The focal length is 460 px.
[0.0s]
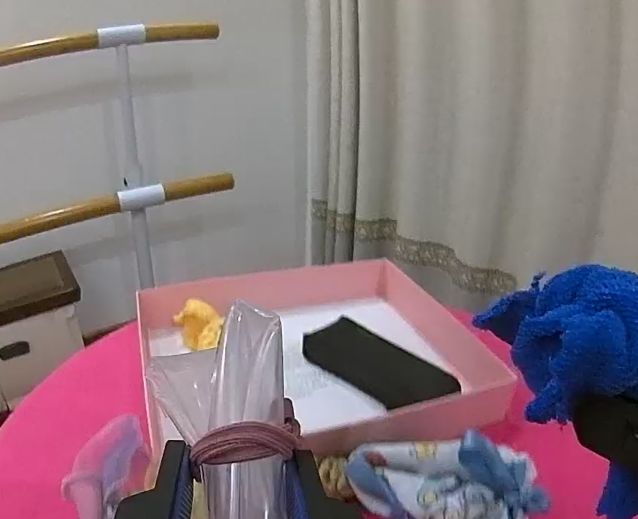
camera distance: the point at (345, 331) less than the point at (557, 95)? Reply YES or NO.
YES.
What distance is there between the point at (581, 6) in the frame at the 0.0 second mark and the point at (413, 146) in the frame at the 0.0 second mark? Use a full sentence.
Going straight from the point at (581, 6) in the frame at the 0.0 second mark to the point at (413, 146) in the frame at the 0.0 second mark covers 0.70 metres.
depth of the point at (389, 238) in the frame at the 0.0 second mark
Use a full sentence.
Relative to the camera, the point at (389, 238) in the frame at the 0.0 second mark sits at a depth of 1.70 metres.
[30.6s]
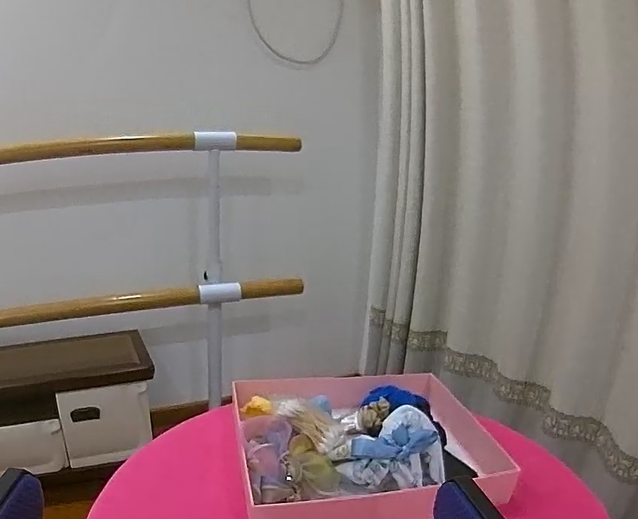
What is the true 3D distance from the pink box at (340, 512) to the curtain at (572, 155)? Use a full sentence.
The straight-line distance between the pink box at (340, 512) and the curtain at (572, 155) is 1.17 metres.
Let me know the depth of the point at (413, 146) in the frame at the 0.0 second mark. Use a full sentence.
The estimated depth of the point at (413, 146) in the frame at the 0.0 second mark from the camera is 1.44 metres.
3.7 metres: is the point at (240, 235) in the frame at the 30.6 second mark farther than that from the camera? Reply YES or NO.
NO.
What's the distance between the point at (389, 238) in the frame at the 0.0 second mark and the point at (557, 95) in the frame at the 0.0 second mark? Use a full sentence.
The distance from the point at (389, 238) in the frame at the 0.0 second mark to the point at (557, 95) in the frame at the 0.0 second mark is 0.83 metres.
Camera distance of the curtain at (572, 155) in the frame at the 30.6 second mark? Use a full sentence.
The estimated depth of the curtain at (572, 155) in the frame at the 30.6 second mark from the camera is 1.16 metres.
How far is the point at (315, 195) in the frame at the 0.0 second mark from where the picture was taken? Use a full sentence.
The point at (315, 195) in the frame at the 0.0 second mark sits 1.81 metres from the camera.
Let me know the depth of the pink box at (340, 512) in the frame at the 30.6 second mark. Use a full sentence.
Seen from the camera, the pink box at (340, 512) in the frame at the 30.6 second mark lies at a depth of 0.37 metres.
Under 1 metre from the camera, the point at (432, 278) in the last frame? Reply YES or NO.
NO.
